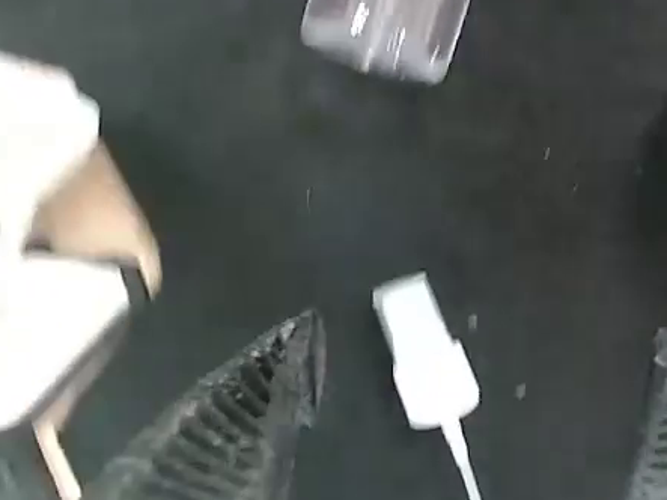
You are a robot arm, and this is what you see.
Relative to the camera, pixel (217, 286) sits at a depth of 9 inches.
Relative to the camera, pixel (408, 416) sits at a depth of 9 inches.
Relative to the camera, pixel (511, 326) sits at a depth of 8 inches.
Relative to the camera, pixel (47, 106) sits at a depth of 8 inches.
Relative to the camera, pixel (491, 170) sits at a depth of 8 inches.
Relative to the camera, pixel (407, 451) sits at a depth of 9 inches.
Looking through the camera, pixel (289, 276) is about 9 inches away.
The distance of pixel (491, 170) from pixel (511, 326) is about 2 inches.
